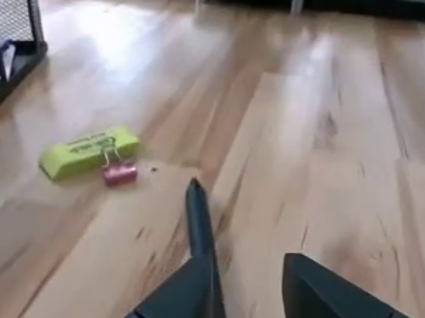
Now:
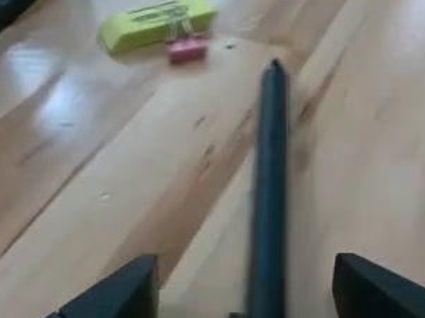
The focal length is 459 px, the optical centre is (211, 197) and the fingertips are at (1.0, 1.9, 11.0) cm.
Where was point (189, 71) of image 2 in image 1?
[123, 192]
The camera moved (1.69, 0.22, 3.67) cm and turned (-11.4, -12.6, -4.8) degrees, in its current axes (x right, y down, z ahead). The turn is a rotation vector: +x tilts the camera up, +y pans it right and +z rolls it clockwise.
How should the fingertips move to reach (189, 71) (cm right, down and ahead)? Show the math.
Same point in image 1: (123, 192)
Lens distortion: small
With the camera's turn undone = (123, 192) rotated by (11.4, 12.6, 4.8) degrees = (229, 97)
Parallax in x = 229 − 189 = 40 px
Pixels from centre = 229 − 211 = 18 px
Depth = (focal length × move right − pixels from centre × move ahead) ÷ parallax = (459 × 1.69 − 18 × 3.67) ÷ 40 = (775.71 − 66.06) ÷ 40 = 709.65 ÷ 40 = 17.7 cm
Right of the camera = (x − centre x) × depth ÷ focal length = (189 − 211) × 17.7 ÷ 459 = -0.8 cm
Down from the camera = (y − centre y) × depth ÷ focal length = (71 − 197) × 17.7 ÷ 459 = -4.9 cm
Offset = (right, down, depth) − fingertips = (-0.8, -4.9, 17.7) − (1.0, 1.9, 11.0) = (-1.8, -6.8, 6.7) cm
Between the fingers? no
